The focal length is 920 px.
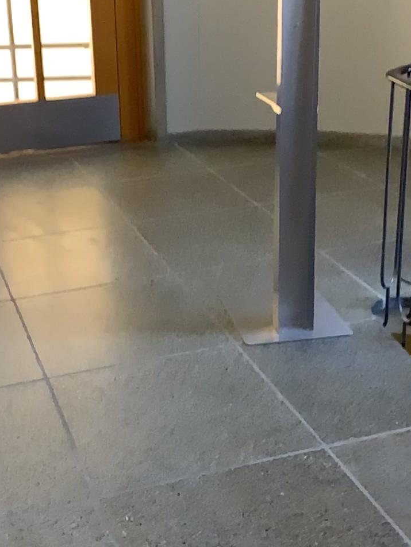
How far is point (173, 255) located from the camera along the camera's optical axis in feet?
13.3

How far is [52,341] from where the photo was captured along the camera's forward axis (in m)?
3.33

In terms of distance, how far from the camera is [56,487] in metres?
2.55

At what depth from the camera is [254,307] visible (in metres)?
3.58

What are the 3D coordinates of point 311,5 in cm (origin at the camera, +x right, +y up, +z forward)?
(36, 90, 305)

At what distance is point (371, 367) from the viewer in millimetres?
3160

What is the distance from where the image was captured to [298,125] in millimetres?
3146

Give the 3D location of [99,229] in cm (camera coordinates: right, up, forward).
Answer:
(-50, 21, 435)

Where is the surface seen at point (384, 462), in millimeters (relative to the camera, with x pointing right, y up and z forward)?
(499, -526, 2654)

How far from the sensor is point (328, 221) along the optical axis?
4.35m

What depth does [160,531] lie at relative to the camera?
238 centimetres

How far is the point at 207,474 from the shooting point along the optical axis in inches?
103
